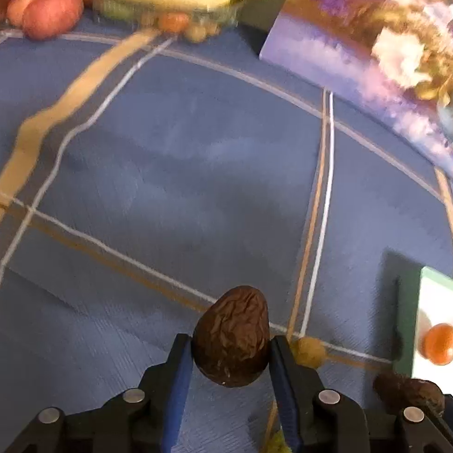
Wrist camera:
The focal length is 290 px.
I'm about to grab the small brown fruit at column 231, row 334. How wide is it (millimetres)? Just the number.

31

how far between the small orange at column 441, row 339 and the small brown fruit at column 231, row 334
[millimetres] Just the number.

201

